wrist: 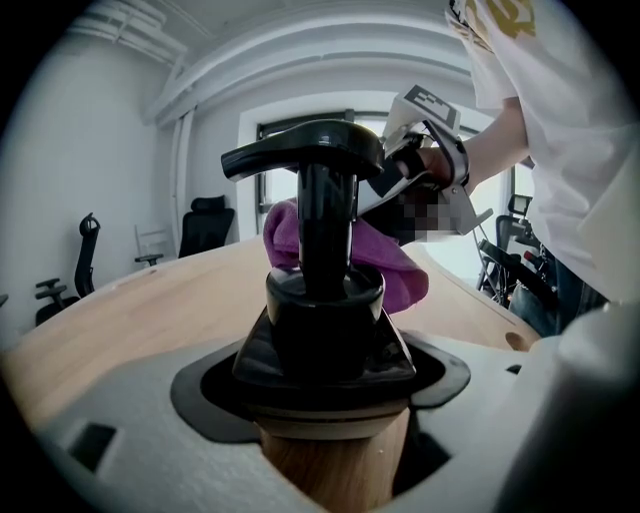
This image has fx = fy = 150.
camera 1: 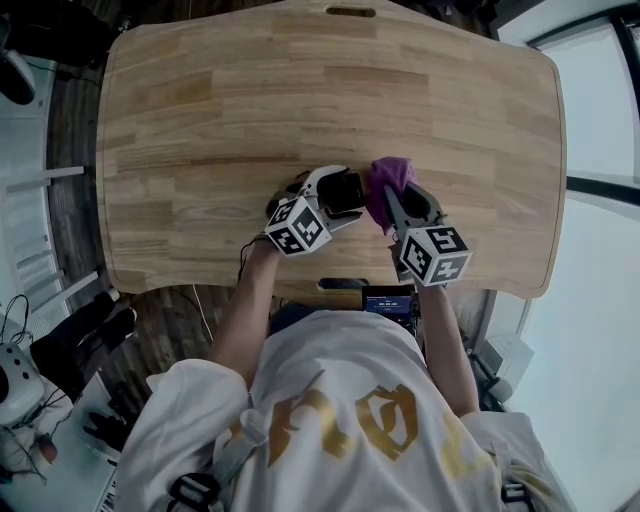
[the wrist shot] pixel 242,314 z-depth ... 15.9 centimetres
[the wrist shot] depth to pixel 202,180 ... 119.2 centimetres
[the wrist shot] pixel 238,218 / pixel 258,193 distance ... 35.7 centimetres
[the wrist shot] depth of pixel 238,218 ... 121.6 centimetres
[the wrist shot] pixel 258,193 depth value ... 138.8 centimetres
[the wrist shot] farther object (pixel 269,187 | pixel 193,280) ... pixel 269,187
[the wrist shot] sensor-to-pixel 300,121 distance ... 113.0 centimetres
